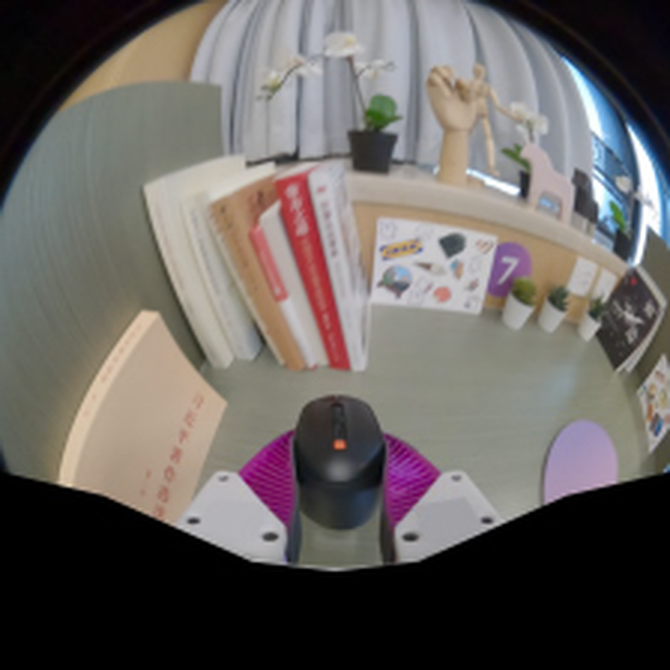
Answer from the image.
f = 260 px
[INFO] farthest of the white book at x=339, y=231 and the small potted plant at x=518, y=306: the small potted plant
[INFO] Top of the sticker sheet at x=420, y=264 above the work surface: 5.5 inches
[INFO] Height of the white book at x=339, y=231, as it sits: 9.5 inches
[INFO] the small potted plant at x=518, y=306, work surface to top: 3.6 inches
